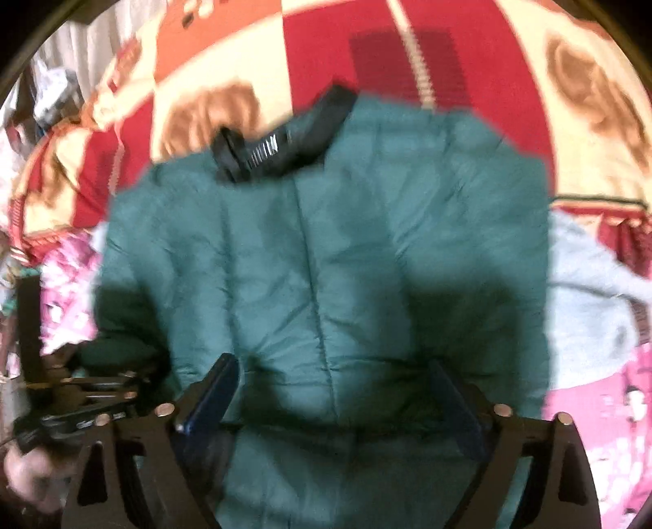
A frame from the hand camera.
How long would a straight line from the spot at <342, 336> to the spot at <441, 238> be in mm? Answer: 96 millimeters
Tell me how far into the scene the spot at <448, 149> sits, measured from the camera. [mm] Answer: The camera is 155 millimeters from the spot at <448, 149>.
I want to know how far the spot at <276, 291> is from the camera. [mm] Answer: Around 171 millimeters.
